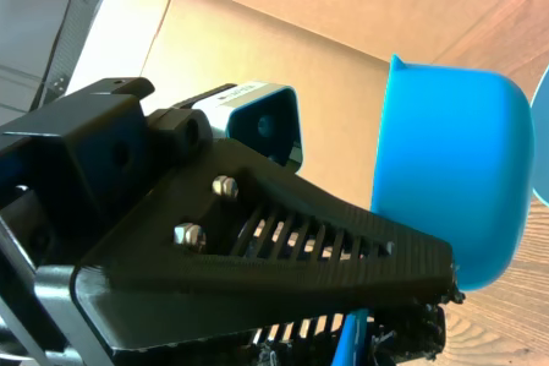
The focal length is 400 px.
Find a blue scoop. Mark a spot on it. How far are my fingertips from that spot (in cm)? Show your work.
Where the fingertips would meet: pixel (330, 364), depth ~ 9.5 cm
Blue scoop: pixel (455, 136), depth ~ 10.8 cm
Ahead = object depth - fingertip depth = 10.8 - 9.5 = 1.3 cm
Right of the fingertips ~ 3.4 cm
Down from the fingertips ~ -5.7 cm
Distance = sqrt(ahead**2 + right**2 + down**2) = sqrt(1.3**2 + 3.4**2 + (-5.7)**2) = 6.8 cm
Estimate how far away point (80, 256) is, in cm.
7.7
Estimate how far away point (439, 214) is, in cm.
10.3
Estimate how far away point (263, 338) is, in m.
0.11
